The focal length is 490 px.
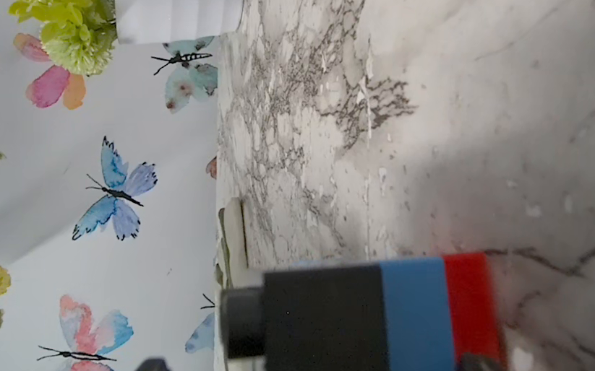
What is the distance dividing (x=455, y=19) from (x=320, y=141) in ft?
0.391

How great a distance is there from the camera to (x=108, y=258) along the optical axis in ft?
2.380

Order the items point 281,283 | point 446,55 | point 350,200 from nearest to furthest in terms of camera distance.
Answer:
point 281,283 < point 446,55 < point 350,200

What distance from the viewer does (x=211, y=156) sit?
29.33 inches

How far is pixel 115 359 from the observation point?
0.743 metres

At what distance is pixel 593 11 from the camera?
0.282 feet

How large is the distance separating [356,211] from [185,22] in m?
0.320

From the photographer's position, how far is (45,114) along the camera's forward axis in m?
0.677

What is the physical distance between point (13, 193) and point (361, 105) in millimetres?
643

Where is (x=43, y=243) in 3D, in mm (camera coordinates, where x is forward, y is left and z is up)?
(699, 354, -71)

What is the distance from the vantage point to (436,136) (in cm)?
13.9

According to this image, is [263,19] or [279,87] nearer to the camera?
[279,87]

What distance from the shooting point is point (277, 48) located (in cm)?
32.5

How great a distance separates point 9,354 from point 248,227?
0.473 m

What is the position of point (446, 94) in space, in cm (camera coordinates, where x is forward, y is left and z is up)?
(13.3, -4.2, 2.4)

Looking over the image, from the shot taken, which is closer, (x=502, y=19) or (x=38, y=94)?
(x=502, y=19)

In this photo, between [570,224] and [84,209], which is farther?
[84,209]

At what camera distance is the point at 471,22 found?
0.120 meters

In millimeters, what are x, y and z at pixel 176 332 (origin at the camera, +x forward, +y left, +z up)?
(761, 179, -198)

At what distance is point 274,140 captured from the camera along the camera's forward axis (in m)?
0.335

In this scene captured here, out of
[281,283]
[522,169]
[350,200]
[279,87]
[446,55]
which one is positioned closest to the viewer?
[281,283]

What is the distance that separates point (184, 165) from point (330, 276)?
0.682 meters

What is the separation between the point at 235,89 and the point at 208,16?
8.0 centimetres
